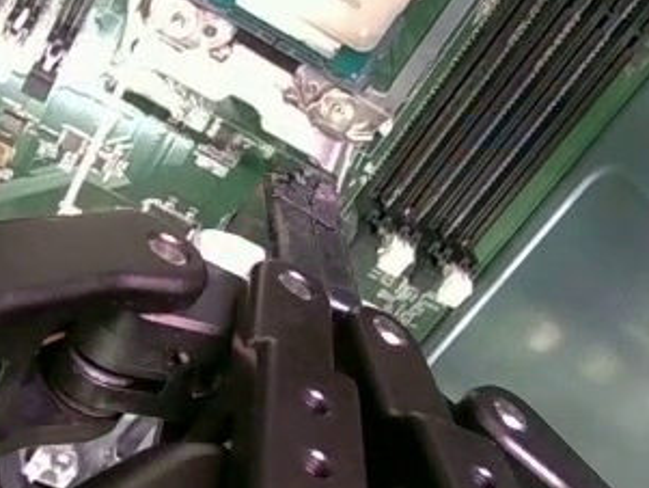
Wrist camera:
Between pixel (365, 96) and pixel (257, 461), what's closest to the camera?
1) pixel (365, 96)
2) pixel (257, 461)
2)
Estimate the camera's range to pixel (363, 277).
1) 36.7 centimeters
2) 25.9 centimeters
2)
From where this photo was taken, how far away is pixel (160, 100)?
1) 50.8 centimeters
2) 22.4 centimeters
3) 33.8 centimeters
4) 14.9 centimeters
2)
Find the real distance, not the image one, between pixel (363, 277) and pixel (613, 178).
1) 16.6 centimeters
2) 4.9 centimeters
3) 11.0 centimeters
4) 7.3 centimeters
4)
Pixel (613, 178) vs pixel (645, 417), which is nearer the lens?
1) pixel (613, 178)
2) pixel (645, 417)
2)
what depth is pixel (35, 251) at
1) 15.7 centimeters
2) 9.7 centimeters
2)
